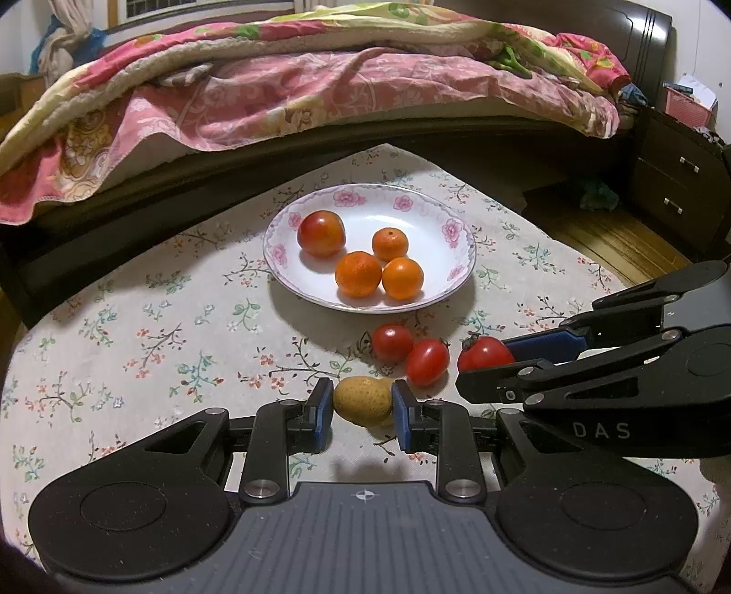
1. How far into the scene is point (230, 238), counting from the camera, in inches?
Approx. 13.1 in
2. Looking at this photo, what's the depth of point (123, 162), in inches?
Approx. 9.9 in
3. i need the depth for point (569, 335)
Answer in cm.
Approx. 15.0 cm
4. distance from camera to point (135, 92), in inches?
Approx. 8.9 in
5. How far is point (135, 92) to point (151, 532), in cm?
Approx. 36.6 cm
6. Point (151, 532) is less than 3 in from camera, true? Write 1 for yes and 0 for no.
1
